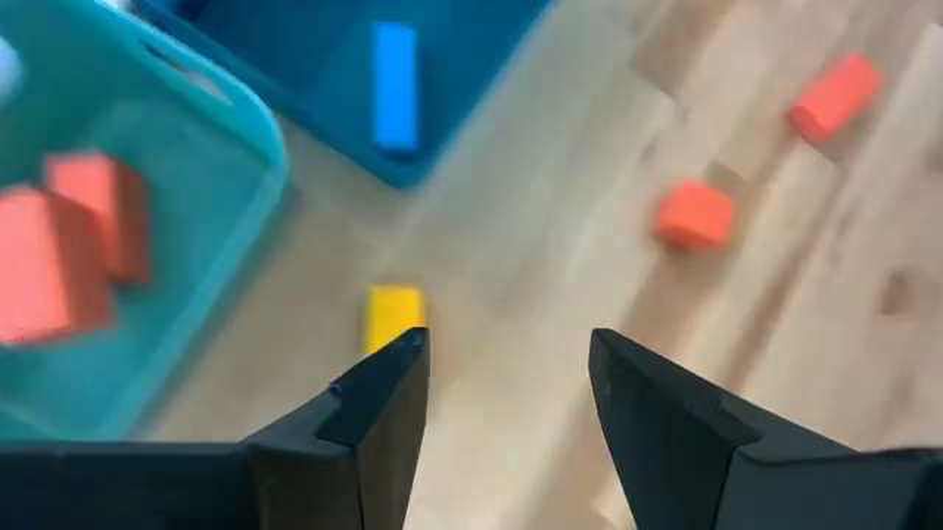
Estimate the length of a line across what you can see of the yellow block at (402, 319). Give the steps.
True size ~ 3.1 cm
Endpoints: (366, 319), (423, 319)
Apparent size = 423 - 366 = 57 px
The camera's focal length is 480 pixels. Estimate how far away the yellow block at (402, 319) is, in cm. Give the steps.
Distance = focal length * true size / apparent size = 480 * 3.1 / 57 = 26.1 cm
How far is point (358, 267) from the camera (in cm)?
27.2
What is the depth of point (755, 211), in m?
0.304
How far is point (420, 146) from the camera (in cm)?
28.3
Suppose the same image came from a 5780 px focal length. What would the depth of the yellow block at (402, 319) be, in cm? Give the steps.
Distance = focal length * true size / apparent size = 5780 * 3.1 / 57 = 314.4 cm
